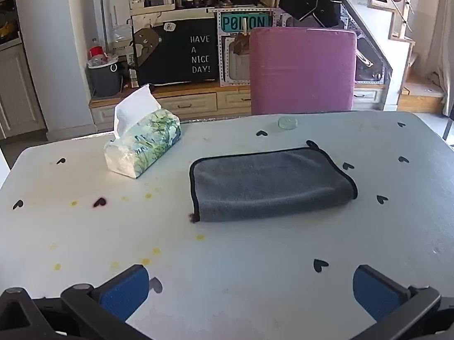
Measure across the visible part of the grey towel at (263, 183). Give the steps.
Actual span ≈ 30.2 cm
Opposite edges: (191, 195), (343, 171)
Span in pixels = sqrt((343 - 191)^2 + (195 - 171)^2) = 154 px
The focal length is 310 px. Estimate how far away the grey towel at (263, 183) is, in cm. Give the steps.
Depth = focal length * actual span / span in pixels = 310 * 30.2 / 154 = 60.8 cm
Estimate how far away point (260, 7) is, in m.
1.869
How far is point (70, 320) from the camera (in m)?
0.083
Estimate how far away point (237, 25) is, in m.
1.883
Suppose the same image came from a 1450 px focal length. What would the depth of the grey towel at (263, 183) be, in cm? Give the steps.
Depth = focal length * actual span / span in pixels = 1450 * 30.2 / 154 = 284.4 cm
